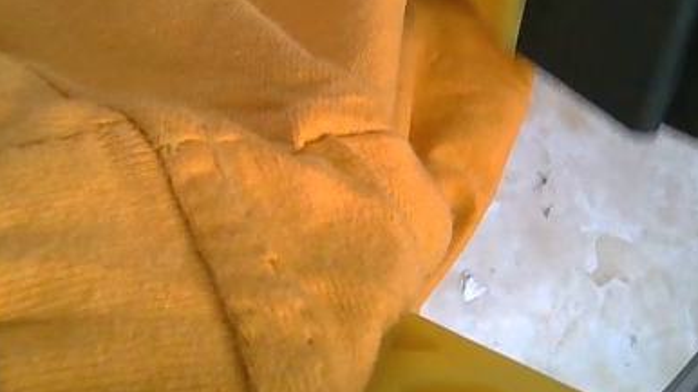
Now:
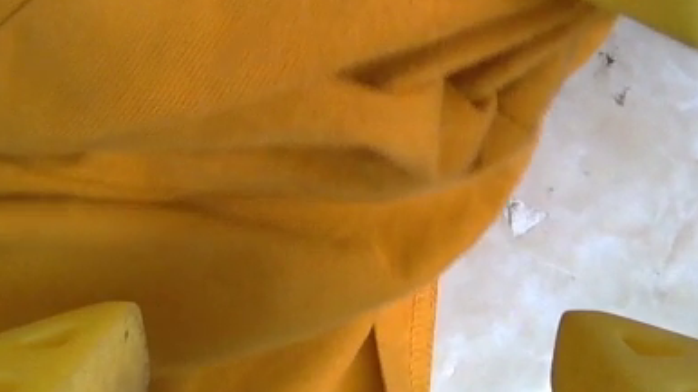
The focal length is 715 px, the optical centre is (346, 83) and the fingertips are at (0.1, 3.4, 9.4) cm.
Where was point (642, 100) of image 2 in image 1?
[559, 216]
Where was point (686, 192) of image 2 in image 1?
[576, 295]
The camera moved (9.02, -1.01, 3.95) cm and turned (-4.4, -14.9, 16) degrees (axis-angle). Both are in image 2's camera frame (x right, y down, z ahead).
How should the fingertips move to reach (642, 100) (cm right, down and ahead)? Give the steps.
In image 1: (559, 216)
Lens distortion: small
With the camera's turn undone = (559, 216) rotated by (4.4, 14.9, -16) degrees = (804, 75)
Shift in x = 804 − 642 = 162 px
Pixels from centre = 804 − 346 = 458 px
Depth = (focal length × move right − pixels from centre × move ahead) / shift = (715 × 9.02 − 458 × 3.95) / 162 = (6449.3 − 1809.1) / 162 = 4640.2 / 162 = 28.6 cm
Right of the camera ≈ 12.0 cm
Down from the camera ≈ 0.7 cm
From the fingertips = (right, down, depth) − fingertips = (12.0, 0.7, 28.6) − (0.1, 3.4, 9.4) = (11.9, -2.7, 19.2) cm
Between the fingers? no
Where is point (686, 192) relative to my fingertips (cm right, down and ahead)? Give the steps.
In image 1: (576, 295)
Lens distortion: small
With the camera's turn undone = (576, 295) rotated by (4.4, 14.9, -16) degrees = (848, 155)
Shift in x = 848 − 686 = 162 px
Pixels from centre = 848 − 346 = 502 px
Depth = (focal length × move right − pixels from centre × move ahead) / shift = (715 × 9.02 − 502 × 3.95) / 162 = (6449.3 − 1982.9) / 162 = 4466.4 / 162 = 27.6 cm
Right of the camera ≈ 13.3 cm
Down from the camera ≈ 4.2 cm
From the fingertips = (right, down, depth) − fingertips = (13.3, 4.2, 27.6) − (0.1, 3.4, 9.4) = (13.2, 0.8, 18.2) cm
Between the fingers? no
